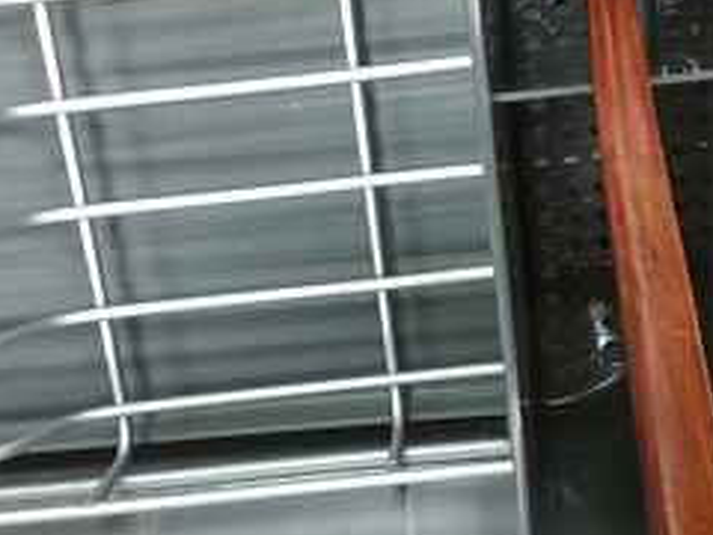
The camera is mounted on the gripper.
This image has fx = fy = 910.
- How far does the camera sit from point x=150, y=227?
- 28.7 centimeters
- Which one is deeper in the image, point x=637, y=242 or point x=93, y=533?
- point x=93, y=533
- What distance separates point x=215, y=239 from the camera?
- 28.6 centimeters
